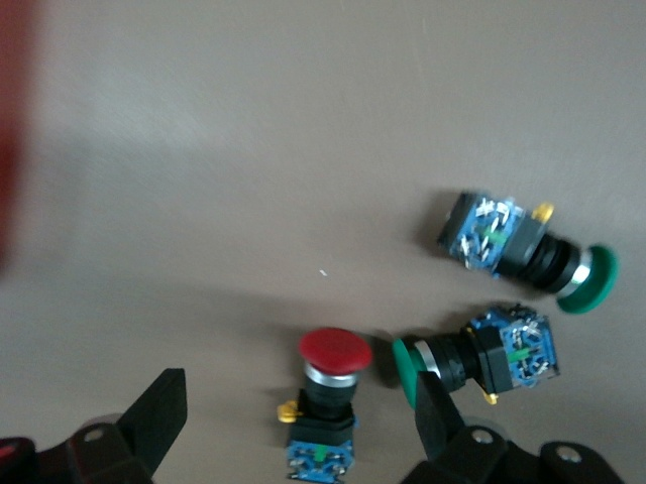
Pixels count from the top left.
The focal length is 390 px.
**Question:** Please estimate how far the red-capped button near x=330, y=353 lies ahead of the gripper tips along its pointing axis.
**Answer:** 3.7cm

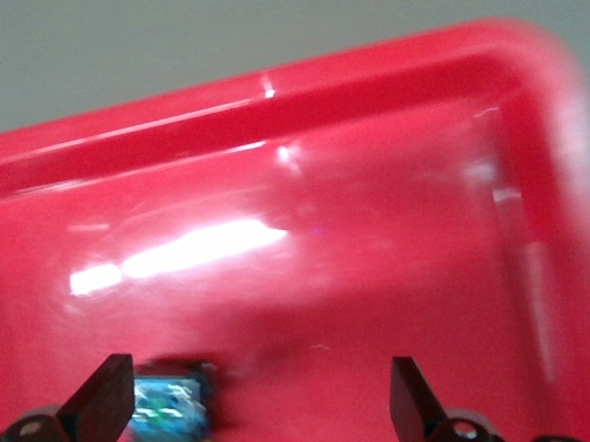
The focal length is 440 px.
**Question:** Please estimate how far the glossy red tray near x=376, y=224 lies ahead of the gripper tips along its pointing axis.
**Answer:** 5.3cm

